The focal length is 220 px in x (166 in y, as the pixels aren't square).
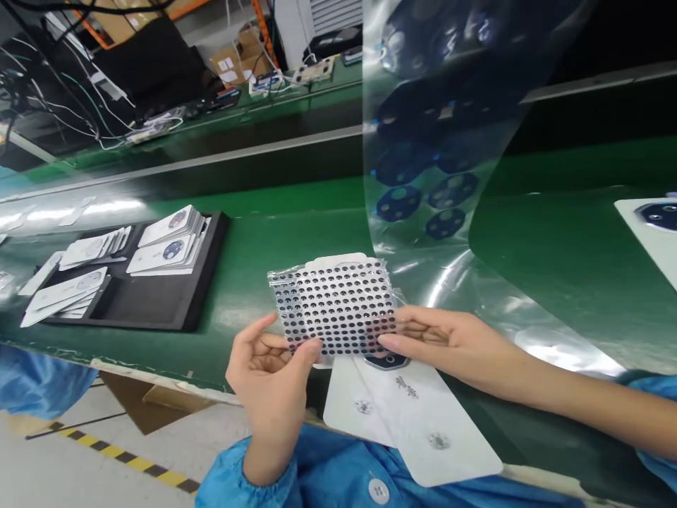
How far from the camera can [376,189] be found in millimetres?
244

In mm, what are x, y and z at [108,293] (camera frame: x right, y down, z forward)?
(-467, 109, 354)

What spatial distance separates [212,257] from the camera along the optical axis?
364 mm

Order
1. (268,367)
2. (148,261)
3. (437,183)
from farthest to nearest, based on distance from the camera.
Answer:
(148,261)
(437,183)
(268,367)

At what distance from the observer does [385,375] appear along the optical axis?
0.836ft

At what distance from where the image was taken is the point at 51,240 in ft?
1.585

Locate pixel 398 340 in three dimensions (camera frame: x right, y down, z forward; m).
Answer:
(0.051, 0.104, 0.223)

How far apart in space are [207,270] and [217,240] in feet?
0.280

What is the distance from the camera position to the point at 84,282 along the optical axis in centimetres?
34.9

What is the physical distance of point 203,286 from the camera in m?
0.330

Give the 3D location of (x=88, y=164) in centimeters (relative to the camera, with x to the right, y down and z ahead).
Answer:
(-114.4, -55.4, 79.1)

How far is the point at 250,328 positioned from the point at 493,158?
1.031 feet

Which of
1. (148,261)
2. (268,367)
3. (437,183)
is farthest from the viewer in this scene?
(148,261)

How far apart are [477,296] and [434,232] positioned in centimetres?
10.9

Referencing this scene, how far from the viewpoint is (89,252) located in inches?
14.46

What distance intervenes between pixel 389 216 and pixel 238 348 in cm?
24.1

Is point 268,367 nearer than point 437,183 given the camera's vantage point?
Yes

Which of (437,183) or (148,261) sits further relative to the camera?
(148,261)

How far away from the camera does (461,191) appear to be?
281 mm

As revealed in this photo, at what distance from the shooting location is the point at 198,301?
1.036ft

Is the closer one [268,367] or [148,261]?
[268,367]

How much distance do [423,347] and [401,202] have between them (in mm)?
185

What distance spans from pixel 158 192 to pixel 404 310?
52.19 inches
